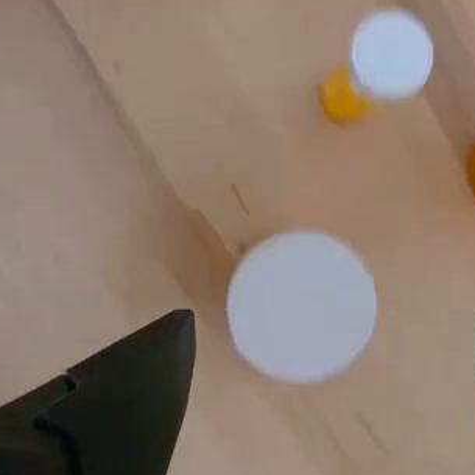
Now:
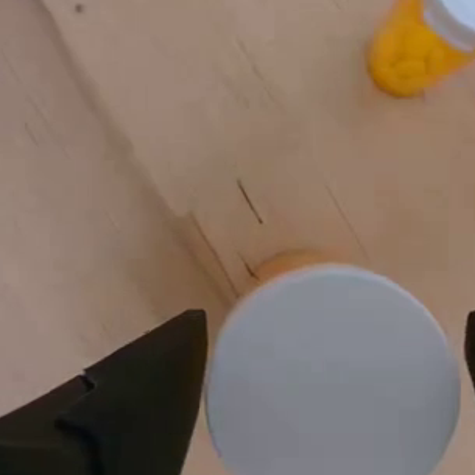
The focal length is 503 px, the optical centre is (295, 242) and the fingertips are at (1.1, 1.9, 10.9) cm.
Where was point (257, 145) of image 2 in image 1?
[245, 158]
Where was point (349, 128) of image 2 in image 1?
[309, 146]
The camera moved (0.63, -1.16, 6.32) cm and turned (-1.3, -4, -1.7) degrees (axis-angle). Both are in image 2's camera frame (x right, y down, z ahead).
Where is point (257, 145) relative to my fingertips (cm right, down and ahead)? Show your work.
Same point in image 1: (245, 158)
Lens distortion: small
Corrected for the turn = (245, 158) rotated by (1.3, 4, 1.7) degrees = (283, 146)
Parallax in x = 283 - 257 = 26 px
Pixels from centre = 283 - 295 = -12 px
Depth = (focal length * move right - pixels from centre * move ahead) / parallax = (503 * 0.63 - (-12) * 6.32) / 26 = (316.89 - (-75.84)) / 26 = 392.73 / 26 = 15.1 cm
Right of the camera = (x - centre x) * depth / focal length = (257 - 295) * 15.1 / 503 = -1.1 cm
Down from the camera = (y - centre y) * depth / focal length = (145 - 242) * 15.1 / 503 = -2.9 cm
Offset = (right, down, depth) - fingertips = (-1.1, -2.9, 15.1) - (1.1, 1.9, 10.9) = (-2.2, -4.8, 4.2) cm
If I closed now, would that point be between the fingertips? no
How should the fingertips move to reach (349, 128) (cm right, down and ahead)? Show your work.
Same point in image 1: (309, 146)
Lens distortion: small
Corrected for the turn = (309, 146) rotated by (1.3, 4, 1.7) degrees = (347, 135)
Parallax in y = 135 - 128 = 7 px, too small to triangulate
Depth: about 15.3 cm
Right of the camera = (x - centre x) * depth / focal length = (349 - 295) * 15.3 / 503 = 1.6 cm
Down from the camera = (y - centre y) * depth / focal length = (128 - 242) * 15.3 / 503 = -3.5 cm
Offset = (right, down, depth) - fingertips = (1.6, -3.5, 15.3) - (1.1, 1.9, 10.9) = (0.5, -5.4, 4.4) cm
If I closed now, would that point be between the fingertips? no
